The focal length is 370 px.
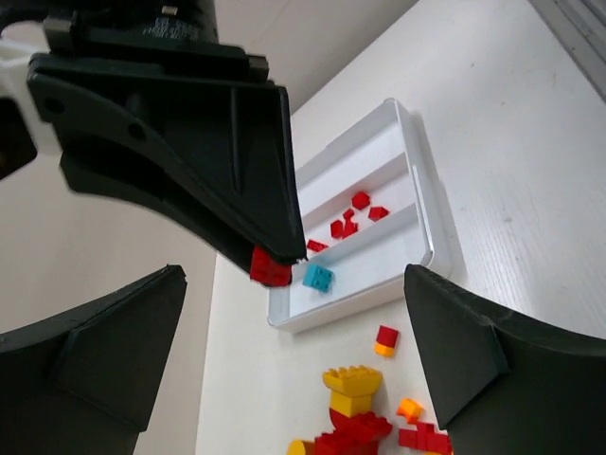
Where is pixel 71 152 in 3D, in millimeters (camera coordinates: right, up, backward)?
(-115, 40, -180)

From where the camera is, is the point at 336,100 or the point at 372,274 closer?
the point at 372,274

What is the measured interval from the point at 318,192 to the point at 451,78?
258mm

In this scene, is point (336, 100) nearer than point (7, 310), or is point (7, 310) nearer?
point (7, 310)

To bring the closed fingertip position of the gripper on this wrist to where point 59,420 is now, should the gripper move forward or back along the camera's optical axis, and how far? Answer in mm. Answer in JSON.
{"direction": "back", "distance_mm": 73}

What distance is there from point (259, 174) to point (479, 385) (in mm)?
116

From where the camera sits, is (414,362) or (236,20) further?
(236,20)

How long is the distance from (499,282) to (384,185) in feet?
0.68

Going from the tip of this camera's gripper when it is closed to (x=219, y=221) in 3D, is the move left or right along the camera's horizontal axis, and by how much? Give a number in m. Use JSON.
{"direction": "left", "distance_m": 0.035}

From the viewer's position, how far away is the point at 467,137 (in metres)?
0.44

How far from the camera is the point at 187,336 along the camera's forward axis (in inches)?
27.32

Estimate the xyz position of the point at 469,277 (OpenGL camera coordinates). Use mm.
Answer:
(168, -46, -379)

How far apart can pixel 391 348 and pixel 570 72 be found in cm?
34.4

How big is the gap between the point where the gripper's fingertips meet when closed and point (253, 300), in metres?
0.53

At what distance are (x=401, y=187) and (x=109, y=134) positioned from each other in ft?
1.27

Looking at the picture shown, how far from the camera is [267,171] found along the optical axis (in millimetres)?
165

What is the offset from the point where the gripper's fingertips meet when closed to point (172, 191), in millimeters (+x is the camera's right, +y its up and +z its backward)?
(-60, 36, -34)

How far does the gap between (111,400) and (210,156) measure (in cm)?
10.1

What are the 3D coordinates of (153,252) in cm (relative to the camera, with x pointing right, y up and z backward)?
(-29.6, -3.9, -72.0)

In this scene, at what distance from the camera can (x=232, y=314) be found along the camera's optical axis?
691mm

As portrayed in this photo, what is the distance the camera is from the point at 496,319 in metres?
0.09

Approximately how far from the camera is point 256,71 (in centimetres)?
17.5

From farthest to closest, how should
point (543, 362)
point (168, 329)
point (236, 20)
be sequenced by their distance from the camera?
point (236, 20)
point (168, 329)
point (543, 362)

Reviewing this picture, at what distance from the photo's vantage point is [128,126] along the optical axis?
153mm

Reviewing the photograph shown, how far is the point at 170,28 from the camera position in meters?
0.19

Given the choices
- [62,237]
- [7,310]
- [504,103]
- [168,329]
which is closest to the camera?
[168,329]

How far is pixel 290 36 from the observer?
27.99 inches
